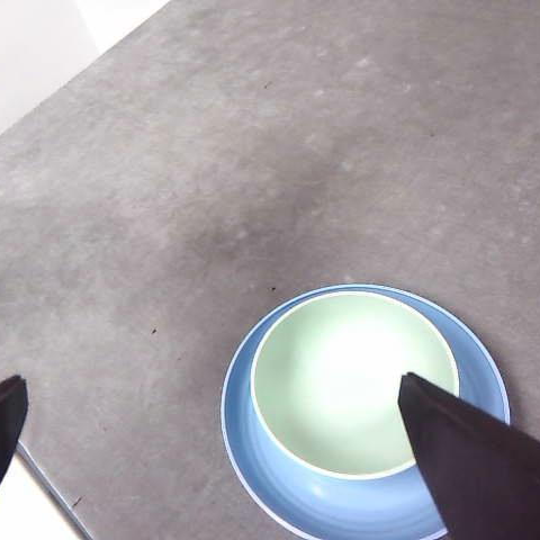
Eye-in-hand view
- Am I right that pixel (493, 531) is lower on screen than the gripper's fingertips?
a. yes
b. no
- a.
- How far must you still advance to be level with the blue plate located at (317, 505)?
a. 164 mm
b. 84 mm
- a.
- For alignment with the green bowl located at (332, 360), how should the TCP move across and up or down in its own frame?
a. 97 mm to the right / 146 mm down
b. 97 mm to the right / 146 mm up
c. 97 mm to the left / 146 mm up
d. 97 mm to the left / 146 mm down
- a.
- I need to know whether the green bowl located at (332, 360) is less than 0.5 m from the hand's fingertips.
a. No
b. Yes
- b.
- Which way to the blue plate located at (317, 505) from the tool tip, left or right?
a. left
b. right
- b.
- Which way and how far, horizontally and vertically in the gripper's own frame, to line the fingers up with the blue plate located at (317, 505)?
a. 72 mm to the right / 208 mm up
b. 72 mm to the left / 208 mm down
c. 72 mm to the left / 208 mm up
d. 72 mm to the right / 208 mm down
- d.
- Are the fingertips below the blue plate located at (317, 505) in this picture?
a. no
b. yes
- a.
